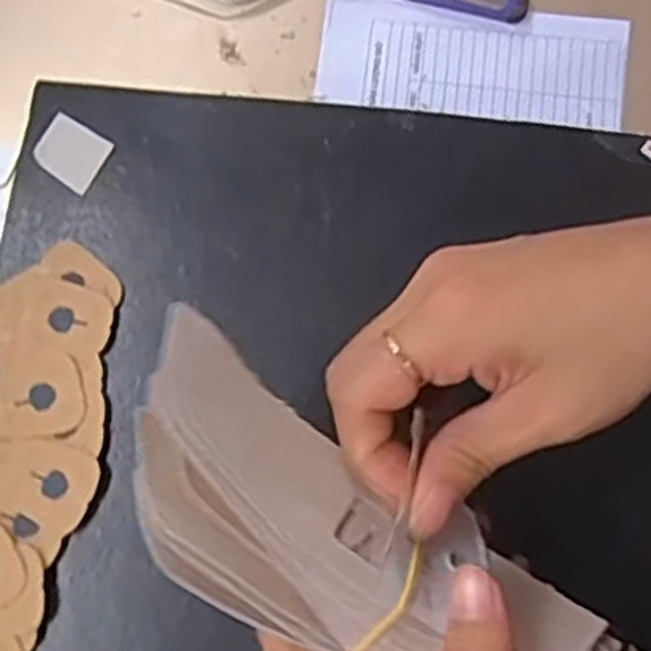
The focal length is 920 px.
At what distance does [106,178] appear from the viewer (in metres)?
0.42

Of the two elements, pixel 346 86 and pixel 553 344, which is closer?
pixel 553 344

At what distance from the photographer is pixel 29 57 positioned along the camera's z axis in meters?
0.45

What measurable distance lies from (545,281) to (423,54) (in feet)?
0.73

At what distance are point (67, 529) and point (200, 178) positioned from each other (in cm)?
16.3

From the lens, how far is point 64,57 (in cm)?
45.0

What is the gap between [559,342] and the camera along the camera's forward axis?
10.27 inches

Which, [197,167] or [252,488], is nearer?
[252,488]

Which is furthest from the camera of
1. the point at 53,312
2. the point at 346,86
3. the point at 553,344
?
the point at 346,86

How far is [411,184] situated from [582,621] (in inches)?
7.88

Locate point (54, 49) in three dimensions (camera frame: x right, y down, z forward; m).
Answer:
(-0.135, -0.138, 0.450)

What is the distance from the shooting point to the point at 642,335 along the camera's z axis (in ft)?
0.85

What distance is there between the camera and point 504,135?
420mm

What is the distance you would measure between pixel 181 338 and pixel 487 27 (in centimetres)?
25.8

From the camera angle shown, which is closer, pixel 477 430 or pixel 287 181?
pixel 477 430

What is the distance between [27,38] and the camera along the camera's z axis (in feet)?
1.48

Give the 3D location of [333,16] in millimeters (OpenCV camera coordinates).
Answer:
(4, -156, 454)

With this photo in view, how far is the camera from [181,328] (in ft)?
0.94

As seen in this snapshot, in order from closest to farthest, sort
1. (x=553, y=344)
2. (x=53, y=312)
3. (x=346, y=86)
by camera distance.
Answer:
(x=553, y=344), (x=53, y=312), (x=346, y=86)

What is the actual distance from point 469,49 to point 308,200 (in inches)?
4.63

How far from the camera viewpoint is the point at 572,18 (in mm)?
452

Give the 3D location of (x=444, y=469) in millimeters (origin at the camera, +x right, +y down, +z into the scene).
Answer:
(35, 43, 277)

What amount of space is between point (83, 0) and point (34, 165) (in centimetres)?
9.9
